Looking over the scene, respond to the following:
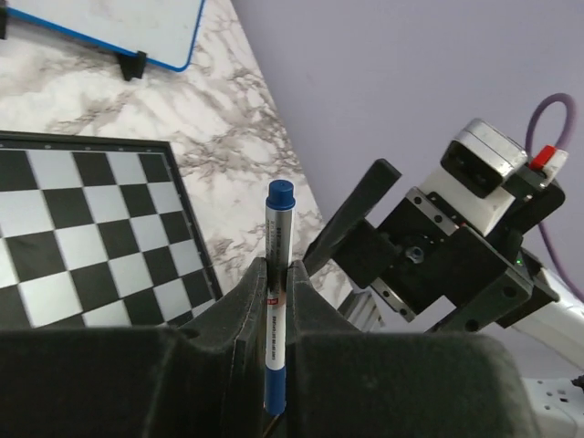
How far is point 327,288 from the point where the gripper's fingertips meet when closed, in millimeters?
545

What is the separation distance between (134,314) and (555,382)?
0.510 meters

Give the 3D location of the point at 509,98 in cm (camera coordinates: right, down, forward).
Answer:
(37.0, -21.5, 60.8)

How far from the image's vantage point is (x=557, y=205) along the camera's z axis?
29.3cm

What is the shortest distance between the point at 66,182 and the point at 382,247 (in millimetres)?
277

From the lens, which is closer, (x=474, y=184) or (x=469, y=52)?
(x=474, y=184)

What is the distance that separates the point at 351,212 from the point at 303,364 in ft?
0.781

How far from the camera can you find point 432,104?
2.176 ft

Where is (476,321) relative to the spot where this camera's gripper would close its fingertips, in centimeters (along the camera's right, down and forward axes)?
(12.9, 4.7, 9.0)

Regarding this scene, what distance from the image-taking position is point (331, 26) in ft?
2.311

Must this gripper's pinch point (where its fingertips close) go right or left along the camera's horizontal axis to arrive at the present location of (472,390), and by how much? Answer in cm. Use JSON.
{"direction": "right", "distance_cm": 2.2}

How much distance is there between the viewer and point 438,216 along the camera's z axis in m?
0.259

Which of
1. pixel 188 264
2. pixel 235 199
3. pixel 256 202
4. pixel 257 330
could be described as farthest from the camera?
pixel 256 202

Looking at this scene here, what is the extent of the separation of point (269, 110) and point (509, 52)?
0.433m

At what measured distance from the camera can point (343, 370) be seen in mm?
32

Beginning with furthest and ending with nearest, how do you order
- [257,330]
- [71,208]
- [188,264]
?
[188,264] → [71,208] → [257,330]

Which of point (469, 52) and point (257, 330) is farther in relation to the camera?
point (469, 52)

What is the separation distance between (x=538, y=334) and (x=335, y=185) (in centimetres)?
50.0

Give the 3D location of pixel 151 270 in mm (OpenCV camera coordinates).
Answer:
(-142, 47, 355)

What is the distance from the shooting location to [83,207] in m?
0.316

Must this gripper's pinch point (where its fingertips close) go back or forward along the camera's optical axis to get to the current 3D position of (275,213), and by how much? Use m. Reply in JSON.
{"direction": "back", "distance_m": 0.024}

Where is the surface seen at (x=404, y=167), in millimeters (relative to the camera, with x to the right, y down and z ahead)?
(220, -112, 713)

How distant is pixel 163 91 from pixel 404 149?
0.456 metres

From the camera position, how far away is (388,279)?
0.299 m

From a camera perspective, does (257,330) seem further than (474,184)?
No

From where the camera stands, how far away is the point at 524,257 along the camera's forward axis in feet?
1.115

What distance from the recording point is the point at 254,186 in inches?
23.16
